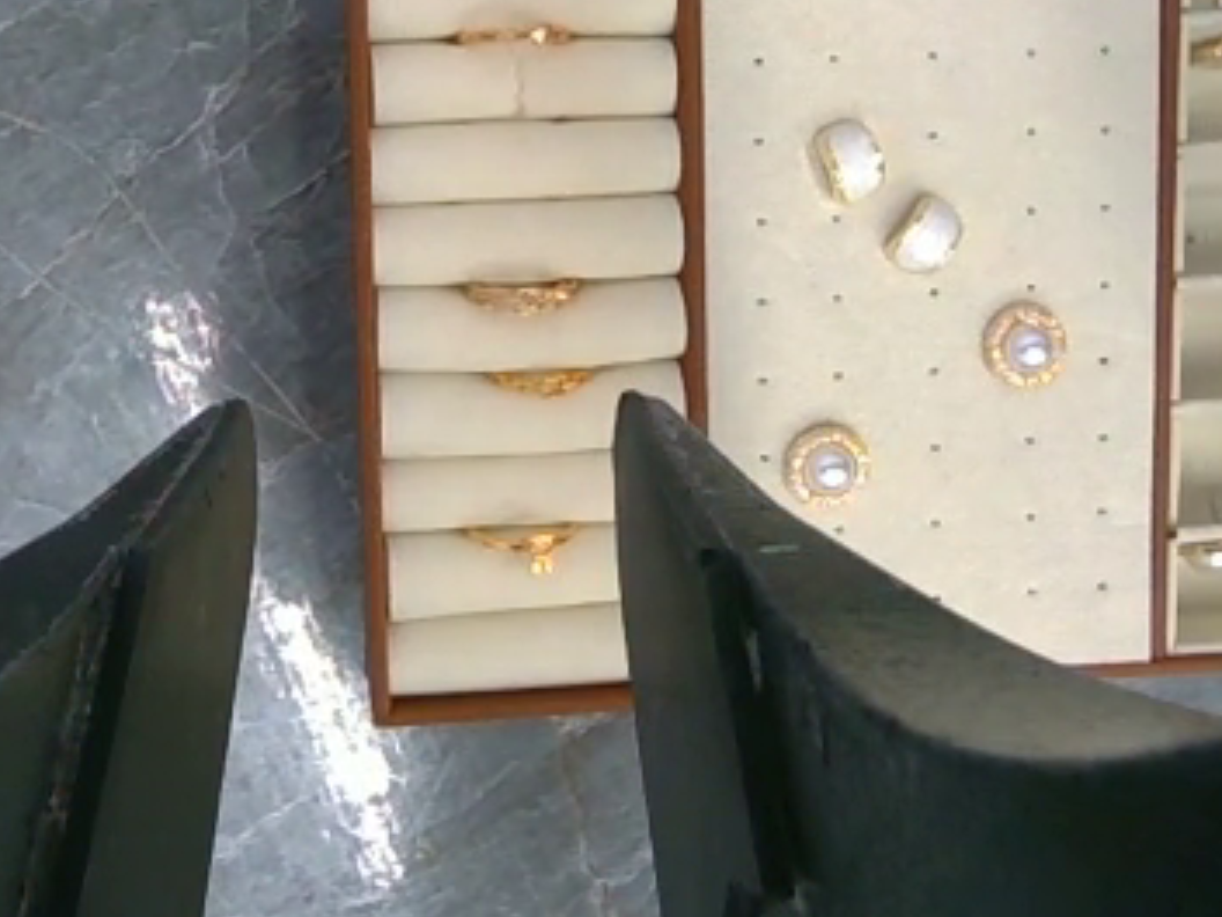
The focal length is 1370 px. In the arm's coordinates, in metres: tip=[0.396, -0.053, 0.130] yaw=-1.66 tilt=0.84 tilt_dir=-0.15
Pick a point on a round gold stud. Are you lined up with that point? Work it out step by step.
Round gold stud: at (1025, 338)
Going straight down, the gripper lands at: (405, 346)
Error right in the image: about 0.115 m
Error up in the image: about 0.000 m
Image right, in the arm's axes = (cos(yaw), sin(yaw)) = (cos(-1.66), sin(-1.66)) = (-0.089, -0.996)
Image up, in the arm's axes = (-sin(yaw), cos(yaw)) = (0.996, -0.089)
Move = error right * image right + error up * image up = 0.115 * (-0.089, -0.996) + 0.000 * (0.996, -0.089) = (-0.010, -0.115) m
Goal = tip + move = (0.396, -0.053) + (-0.010, -0.115) = (0.386, -0.168) m
Distance to move = sqrt((-0.010)^2 + (-0.115)^2) = 0.115 m
Lined up (within 0.02 m)? 0.115 >= 0.02, so no
